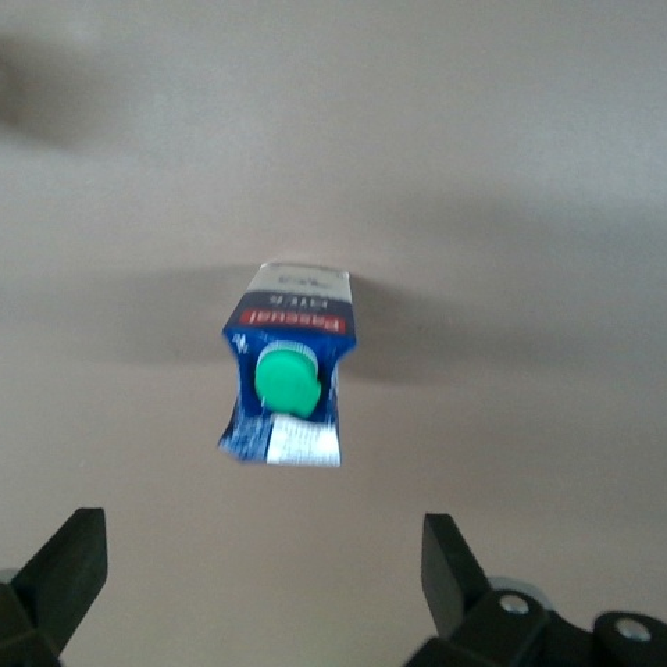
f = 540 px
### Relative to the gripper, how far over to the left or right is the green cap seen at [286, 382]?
Right by 4 mm.

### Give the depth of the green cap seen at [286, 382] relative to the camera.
273 mm.

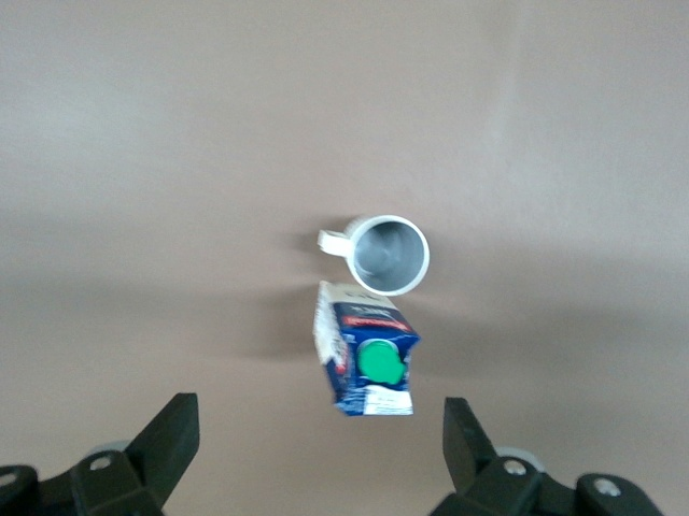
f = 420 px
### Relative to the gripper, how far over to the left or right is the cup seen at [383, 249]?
Right by 54 mm.

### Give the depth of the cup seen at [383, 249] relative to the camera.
520 mm.

